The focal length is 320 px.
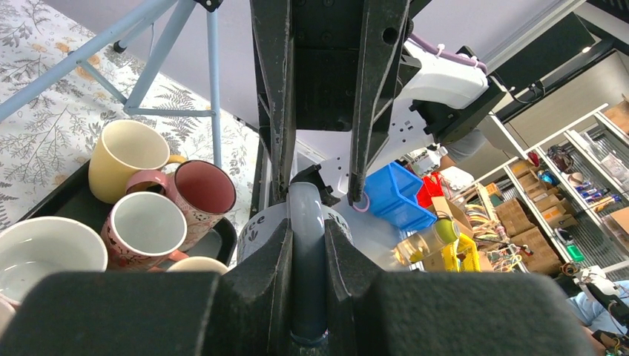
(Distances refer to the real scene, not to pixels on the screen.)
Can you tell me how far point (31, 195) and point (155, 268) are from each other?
0.174m

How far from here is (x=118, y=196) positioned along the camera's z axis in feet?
1.372

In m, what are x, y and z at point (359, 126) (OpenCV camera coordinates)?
(0.019, -0.025, 0.144)

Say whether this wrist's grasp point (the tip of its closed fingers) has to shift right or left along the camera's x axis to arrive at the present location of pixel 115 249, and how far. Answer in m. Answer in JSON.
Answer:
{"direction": "left", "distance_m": 0.207}

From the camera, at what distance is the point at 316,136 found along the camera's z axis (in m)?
0.918

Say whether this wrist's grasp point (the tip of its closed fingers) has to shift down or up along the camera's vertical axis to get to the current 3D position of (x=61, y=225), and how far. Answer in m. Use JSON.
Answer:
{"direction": "down", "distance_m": 0.025}

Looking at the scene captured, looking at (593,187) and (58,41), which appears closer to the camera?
(58,41)

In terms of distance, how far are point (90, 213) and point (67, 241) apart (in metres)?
0.098

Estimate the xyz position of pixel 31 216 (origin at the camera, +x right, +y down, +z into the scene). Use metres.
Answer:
(-0.316, 0.040, 0.351)

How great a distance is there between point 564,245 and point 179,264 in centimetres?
405.4

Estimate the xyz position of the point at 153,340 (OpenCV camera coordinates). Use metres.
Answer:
(-0.015, 0.015, 0.030)

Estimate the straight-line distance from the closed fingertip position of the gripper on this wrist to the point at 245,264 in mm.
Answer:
62

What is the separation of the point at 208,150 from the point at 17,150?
0.288m

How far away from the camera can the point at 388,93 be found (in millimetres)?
173

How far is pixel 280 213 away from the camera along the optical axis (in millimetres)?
172

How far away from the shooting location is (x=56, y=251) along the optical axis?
339 mm

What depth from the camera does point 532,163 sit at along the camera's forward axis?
12.431ft

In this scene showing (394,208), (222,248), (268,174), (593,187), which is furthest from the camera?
(593,187)

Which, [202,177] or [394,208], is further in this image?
[394,208]

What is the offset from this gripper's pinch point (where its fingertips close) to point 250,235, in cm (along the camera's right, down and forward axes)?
(-3.5, 1.1, 2.9)

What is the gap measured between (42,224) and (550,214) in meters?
4.198

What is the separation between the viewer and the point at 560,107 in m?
3.765

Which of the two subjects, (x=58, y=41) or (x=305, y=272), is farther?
(x=58, y=41)

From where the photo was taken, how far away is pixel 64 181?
418 mm

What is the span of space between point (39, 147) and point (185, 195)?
205mm

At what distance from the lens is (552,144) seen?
375.8cm

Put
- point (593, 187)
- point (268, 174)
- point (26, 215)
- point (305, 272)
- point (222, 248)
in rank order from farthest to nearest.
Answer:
point (593, 187) > point (268, 174) > point (222, 248) > point (26, 215) > point (305, 272)
